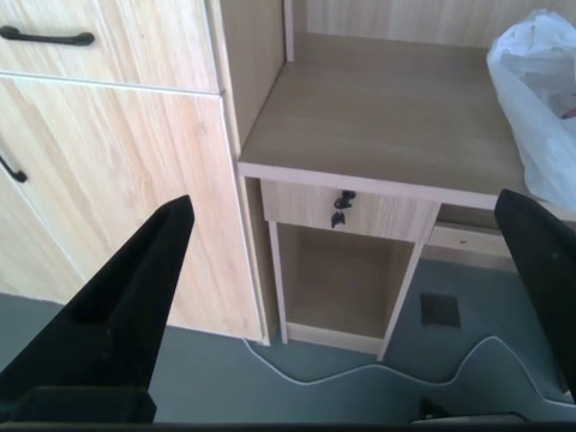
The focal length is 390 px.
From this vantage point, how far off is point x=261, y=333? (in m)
0.942 metres
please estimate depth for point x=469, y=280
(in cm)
112.2 centimetres
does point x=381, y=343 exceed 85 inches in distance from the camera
no
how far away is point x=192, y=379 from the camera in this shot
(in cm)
99.4 centimetres
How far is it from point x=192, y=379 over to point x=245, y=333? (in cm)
19.3 centimetres
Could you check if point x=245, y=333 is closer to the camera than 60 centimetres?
no
